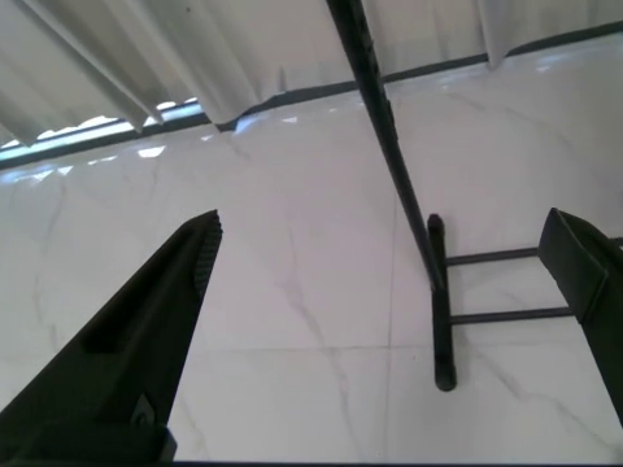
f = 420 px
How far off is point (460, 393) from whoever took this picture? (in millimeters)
Approximately 761 millimeters.
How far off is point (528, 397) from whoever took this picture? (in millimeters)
Approximately 712 millimeters.
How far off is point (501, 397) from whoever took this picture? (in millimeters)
Approximately 731 millimeters.
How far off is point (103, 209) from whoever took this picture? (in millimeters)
Approximately 1577 millimeters.
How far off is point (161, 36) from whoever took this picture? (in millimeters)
Approximately 1322 millimeters.
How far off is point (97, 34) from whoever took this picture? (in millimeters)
Approximately 1453 millimeters.
